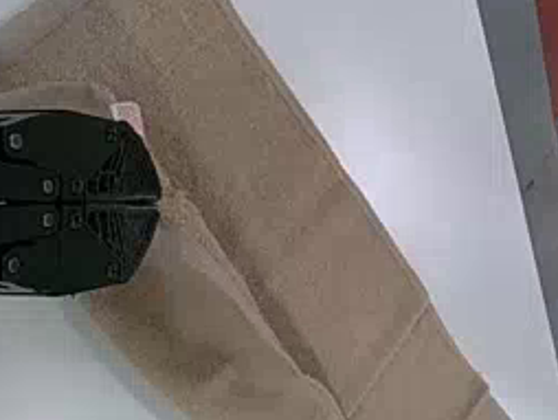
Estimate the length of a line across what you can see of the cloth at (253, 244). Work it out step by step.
True size ≈ 21.0 cm
Endpoints: (112, 340), (349, 180)
Size in the image = √((349 − 112)² + (340 − 180)²) = 286 px
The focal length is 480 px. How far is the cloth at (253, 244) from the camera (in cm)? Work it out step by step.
Distance from the camera = focal length × true size ÷ size in the image = 480 × 21.0 ÷ 286 = 35.2 cm
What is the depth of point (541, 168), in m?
2.270
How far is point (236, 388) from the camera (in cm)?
35.1
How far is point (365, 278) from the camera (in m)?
0.429
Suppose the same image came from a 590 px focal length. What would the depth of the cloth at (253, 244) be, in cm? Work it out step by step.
Distance from the camera = focal length × true size ÷ size in the image = 590 × 21.0 ÷ 286 = 43.3 cm
